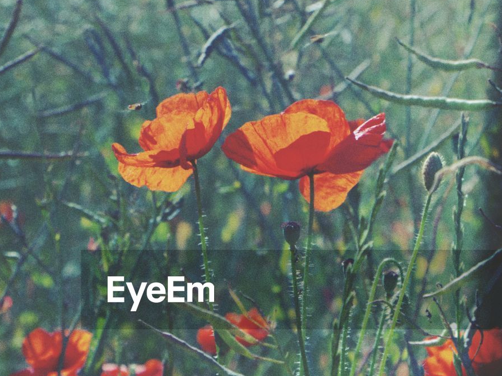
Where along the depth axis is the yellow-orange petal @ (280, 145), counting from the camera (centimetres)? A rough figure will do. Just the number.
48
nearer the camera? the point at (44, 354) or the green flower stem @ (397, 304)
green flower stem @ (397, 304)
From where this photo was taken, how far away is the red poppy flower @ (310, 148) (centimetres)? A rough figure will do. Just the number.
48
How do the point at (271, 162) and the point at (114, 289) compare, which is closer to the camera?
point at (271, 162)
